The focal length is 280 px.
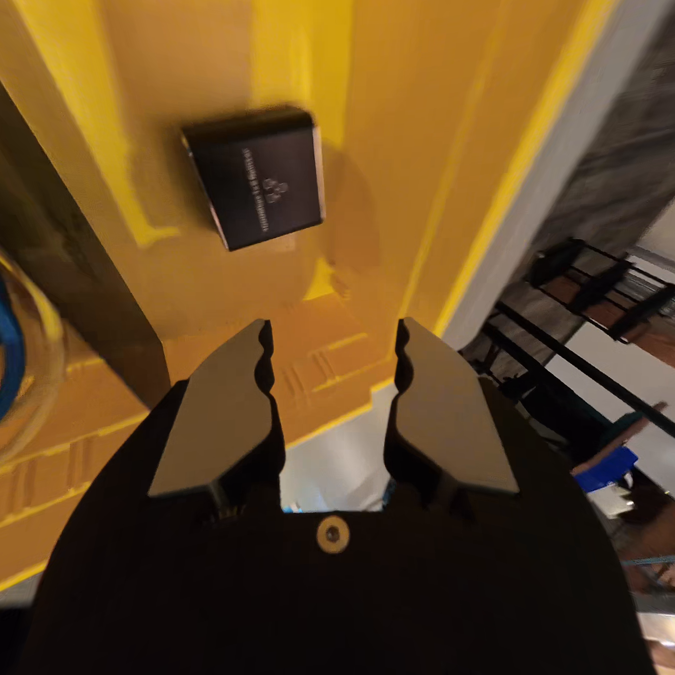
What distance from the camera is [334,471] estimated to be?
0.725 m

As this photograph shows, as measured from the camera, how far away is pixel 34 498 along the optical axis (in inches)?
5.31

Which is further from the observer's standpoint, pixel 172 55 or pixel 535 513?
pixel 172 55

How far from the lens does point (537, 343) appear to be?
3745mm

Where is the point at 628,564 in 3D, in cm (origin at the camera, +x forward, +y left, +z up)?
(442.3, -454.4, -353.9)

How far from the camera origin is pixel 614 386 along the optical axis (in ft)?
4.140

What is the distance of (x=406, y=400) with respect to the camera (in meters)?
0.083

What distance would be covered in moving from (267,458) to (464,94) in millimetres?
133

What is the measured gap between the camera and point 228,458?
0.067 metres

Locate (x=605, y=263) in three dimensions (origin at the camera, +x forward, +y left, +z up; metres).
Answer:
(2.824, -2.677, 0.734)

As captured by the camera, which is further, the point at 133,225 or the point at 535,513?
the point at 133,225

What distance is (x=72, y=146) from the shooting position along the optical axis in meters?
0.111

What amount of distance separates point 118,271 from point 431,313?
16.7 cm

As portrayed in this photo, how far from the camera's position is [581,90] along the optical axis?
219mm

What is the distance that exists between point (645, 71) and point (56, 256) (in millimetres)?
2210

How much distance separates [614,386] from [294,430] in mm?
1676

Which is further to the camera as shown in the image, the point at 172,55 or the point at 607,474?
the point at 607,474

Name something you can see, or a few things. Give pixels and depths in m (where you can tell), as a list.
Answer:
- dark divider [69, 233]: 0.102 m
- blue ethernet cord [9, 350]
- small black switch [257, 177]: 0.130 m
- yellow bin [394, 128]: 0.127 m
